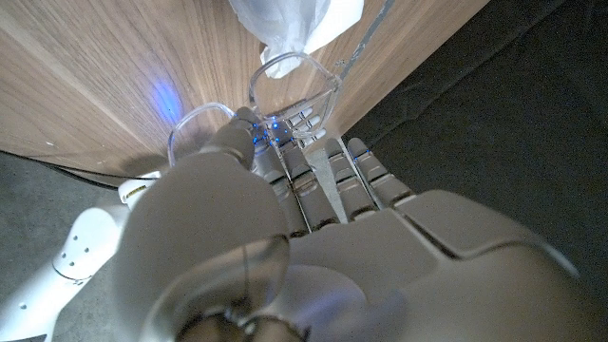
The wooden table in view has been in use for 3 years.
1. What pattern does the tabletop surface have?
It has a streaky wood-grain pattern.
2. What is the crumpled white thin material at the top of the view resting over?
The wooden surface
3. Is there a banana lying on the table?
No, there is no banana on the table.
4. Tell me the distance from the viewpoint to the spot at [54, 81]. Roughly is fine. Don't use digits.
Nineteen centimetres.
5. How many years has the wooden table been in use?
It has been in use for 3 years.
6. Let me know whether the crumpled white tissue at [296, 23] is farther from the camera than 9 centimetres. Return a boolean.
True
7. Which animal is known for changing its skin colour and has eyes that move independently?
A chameleon
